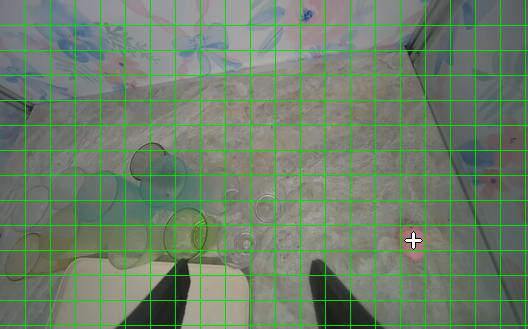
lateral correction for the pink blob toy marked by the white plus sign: 0.241 m to the right
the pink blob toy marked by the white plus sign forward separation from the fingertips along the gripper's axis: 0.130 m
